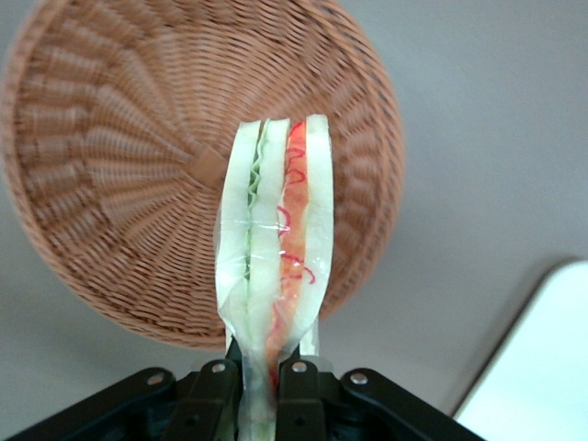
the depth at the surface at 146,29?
264 mm
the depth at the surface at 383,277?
333 mm
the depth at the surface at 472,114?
289 mm
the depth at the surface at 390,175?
246 mm
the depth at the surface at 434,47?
276 mm
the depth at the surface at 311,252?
137 mm
